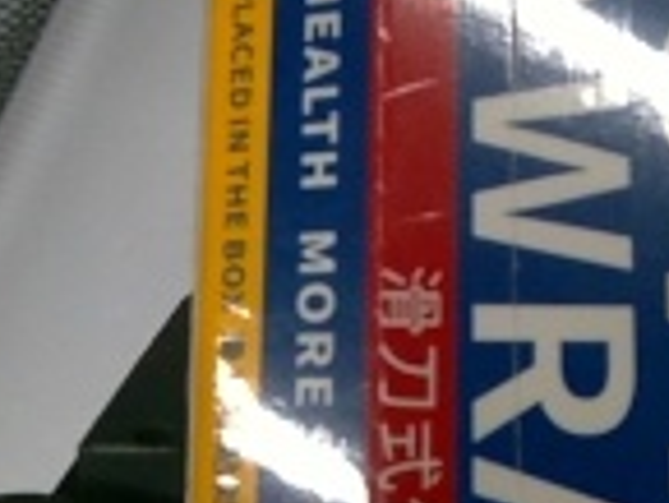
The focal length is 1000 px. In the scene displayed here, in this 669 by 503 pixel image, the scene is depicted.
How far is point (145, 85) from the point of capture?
0.24m

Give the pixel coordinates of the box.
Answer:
(639, 288)

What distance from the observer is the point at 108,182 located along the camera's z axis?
0.24 metres

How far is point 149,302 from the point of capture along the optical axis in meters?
0.23

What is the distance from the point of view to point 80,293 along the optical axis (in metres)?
0.23

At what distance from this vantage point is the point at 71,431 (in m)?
0.22

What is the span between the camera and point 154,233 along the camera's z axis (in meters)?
0.23
